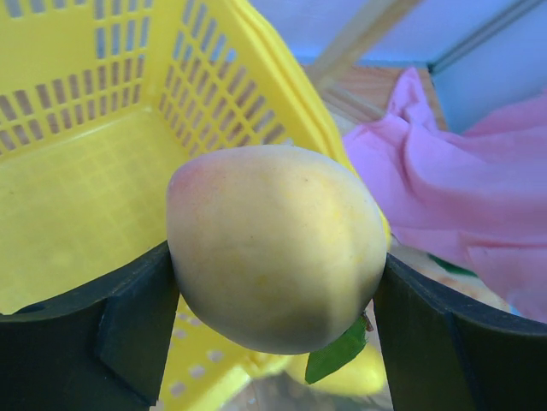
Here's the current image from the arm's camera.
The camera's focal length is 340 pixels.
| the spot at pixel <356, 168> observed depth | 58.7 centimetres |
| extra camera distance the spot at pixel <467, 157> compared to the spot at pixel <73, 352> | 50.6 centimetres |
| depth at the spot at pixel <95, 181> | 40.2 centimetres |
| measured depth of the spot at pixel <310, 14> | 51.5 centimetres |
